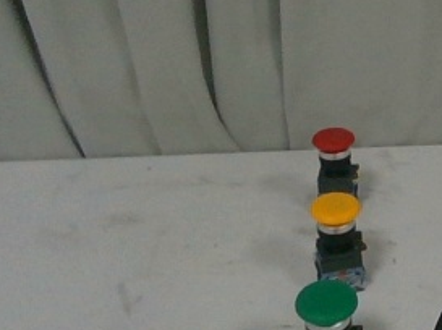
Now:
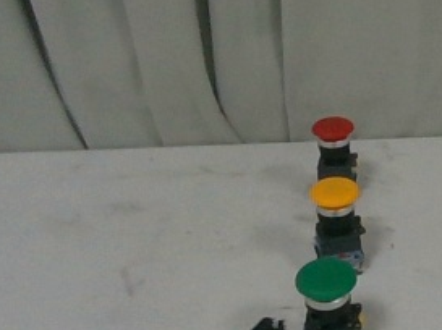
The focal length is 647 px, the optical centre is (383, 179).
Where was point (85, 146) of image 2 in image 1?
[82, 155]
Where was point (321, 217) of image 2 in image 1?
[322, 234]
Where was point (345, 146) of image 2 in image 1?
[346, 158]
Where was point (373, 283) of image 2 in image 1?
[374, 301]
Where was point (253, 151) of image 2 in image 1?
[252, 160]
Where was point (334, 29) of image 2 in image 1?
[334, 38]
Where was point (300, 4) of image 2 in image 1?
[299, 12]
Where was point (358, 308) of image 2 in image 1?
out of view
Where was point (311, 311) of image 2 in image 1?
out of view
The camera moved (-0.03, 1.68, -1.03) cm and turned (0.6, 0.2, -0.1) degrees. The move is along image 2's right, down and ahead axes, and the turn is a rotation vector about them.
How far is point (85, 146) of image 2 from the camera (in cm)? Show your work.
Match in image 1: (82, 155)
Lens distortion: small
Without the rotation = (82, 155) rotated by (-0.6, -0.2, 0.1) degrees = (79, 161)
Shift in y = 161 - 146 = 15 px
Pixels from centre = 161 - 179 = -18 px
Depth = (focal length * move down - pixels from centre * move ahead) / shift = (647 * 1.68 - (-18) * (-1.03)) / 15 = (1086.96 - 18.54) / 15 = 1068.42 / 15 = 71.2 cm
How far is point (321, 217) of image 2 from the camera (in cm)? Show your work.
Match in image 1: (322, 234)
Lens distortion: small
Without the rotation = (322, 234) rotated by (-0.6, -0.2, 0.1) degrees = (320, 241)
Shift in y = 241 - 217 = 24 px
Pixels from centre = 241 - 179 = 62 px
Depth = (focal length * move down - pixels from centre * move ahead) / shift = (647 * 1.68 - 62 * (-1.03)) / 24 = (1086.96 - (-63.86)) / 24 = 1150.82 / 24 = 48.0 cm
